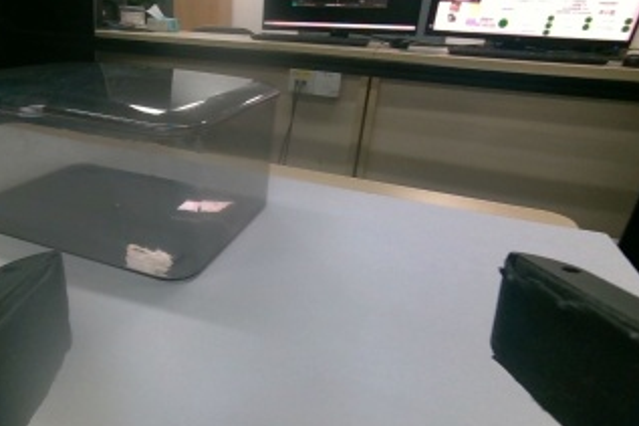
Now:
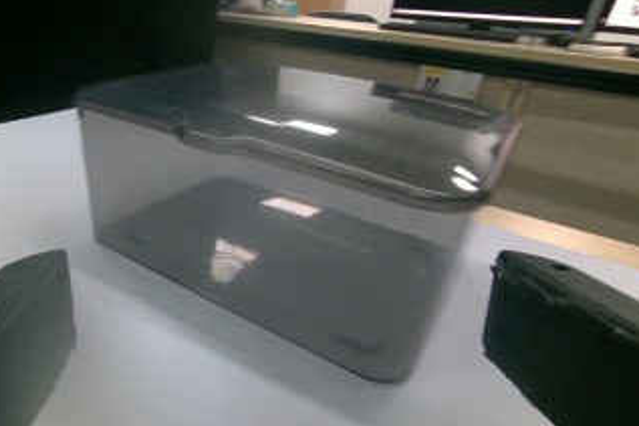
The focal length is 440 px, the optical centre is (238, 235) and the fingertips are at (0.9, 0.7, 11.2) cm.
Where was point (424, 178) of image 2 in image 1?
[170, 118]
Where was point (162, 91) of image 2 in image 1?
out of view
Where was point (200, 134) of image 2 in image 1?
[7, 107]
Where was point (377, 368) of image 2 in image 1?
[174, 271]
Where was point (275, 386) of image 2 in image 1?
[95, 295]
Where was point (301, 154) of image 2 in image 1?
[80, 113]
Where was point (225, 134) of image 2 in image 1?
[25, 104]
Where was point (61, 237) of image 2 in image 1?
out of view
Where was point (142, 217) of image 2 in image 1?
out of view
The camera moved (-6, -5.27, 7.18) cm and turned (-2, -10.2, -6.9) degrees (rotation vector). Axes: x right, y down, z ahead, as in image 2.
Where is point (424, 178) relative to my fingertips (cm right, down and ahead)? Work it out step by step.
In image 1: (170, 118)
Lens distortion: small
Corrected for the turn = (170, 118) rotated by (2, 10.2, 6.9) degrees = (264, 100)
Parallax in x = 264 - 424 = -160 px
Pixels from centre = 264 - 238 = 26 px
Depth = (focal length * move right - pixels from centre * move ahead) / parallax = (440 * (-6) - 26 * 7.18) / (-160) = (-2640 - 186.68) / (-160) = -2826.68 / (-160) = 17.7 cm
Right of the camera = (x - centre x) * depth / focal length = (424 - 238) * 17.7 / 440 = 7.5 cm
Down from the camera = (y - centre y) * depth / focal length = (178 - 235) * 17.7 / 440 = -2.3 cm
Offset = (right, down, depth) - fingertips = (7.5, -2.3, 17.7) - (0.9, 0.7, 11.2) = (6.6, -3.0, 6.5) cm
Is that point where the fingertips would close? no
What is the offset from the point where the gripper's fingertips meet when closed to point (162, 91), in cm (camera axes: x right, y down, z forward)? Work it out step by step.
In image 1: out of view, so can't triangulate
Depth by eye ~ 26.3 cm
Right of the camera = (x - centre x) * depth / focal length = (162 - 238) * 26.3 / 440 = -4.5 cm
Down from the camera = (y - centre y) * depth / focal length = (91 - 235) * 26.3 / 440 = -8.6 cm
Offset = (right, down, depth) - fingertips = (-4.5, -8.6, 26.3) - (0.9, 0.7, 11.2) = (-5.4, -9.3, 15.1) cm
Is that point where the fingertips would close? no
